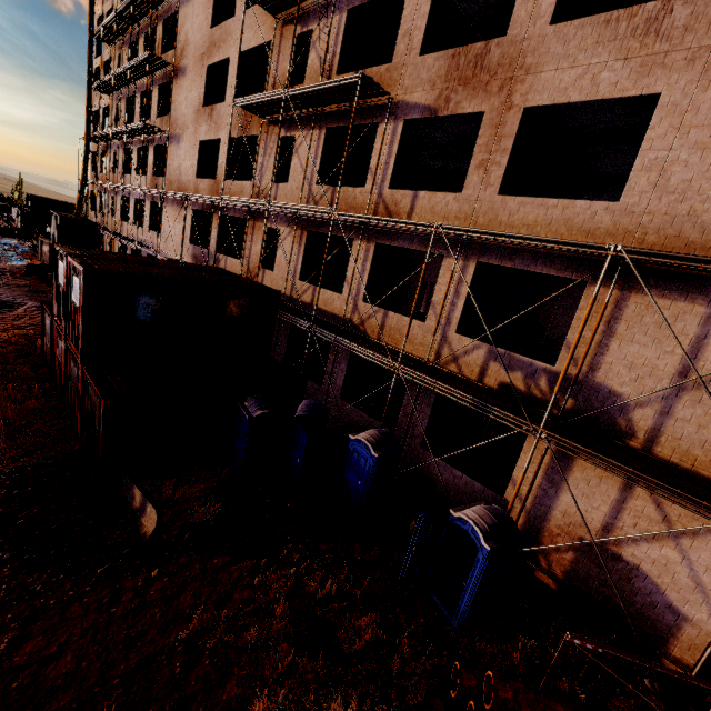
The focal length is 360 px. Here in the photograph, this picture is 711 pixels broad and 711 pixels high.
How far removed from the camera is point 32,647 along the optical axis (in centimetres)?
570

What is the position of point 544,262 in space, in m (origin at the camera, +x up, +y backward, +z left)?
(2.39, -9.14, -4.87)

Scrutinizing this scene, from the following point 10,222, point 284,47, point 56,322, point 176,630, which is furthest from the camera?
point 10,222

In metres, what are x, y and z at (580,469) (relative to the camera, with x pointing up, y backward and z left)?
(-2.82, -8.79, -5.56)

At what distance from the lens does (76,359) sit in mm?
10445

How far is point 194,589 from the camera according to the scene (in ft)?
23.6

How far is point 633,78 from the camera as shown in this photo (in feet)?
25.6

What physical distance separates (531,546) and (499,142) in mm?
11056

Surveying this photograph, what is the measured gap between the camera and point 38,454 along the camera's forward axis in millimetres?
9719

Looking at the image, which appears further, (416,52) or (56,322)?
(56,322)

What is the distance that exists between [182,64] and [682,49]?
26.9 m

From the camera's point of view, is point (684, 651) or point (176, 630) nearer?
point (176, 630)

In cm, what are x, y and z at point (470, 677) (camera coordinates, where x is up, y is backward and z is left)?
(-557, -616, -199)

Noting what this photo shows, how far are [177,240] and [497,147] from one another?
2220 cm

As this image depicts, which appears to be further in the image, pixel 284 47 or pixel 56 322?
pixel 284 47

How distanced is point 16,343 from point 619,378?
22.5 meters

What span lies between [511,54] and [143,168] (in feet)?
131

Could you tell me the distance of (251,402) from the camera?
1037cm

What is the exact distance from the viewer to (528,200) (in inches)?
368

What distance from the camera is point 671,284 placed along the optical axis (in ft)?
24.7

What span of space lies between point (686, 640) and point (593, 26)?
13832 mm

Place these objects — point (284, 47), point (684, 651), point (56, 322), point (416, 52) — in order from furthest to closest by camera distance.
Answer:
point (284, 47), point (56, 322), point (416, 52), point (684, 651)

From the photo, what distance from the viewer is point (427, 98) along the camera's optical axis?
11234 millimetres
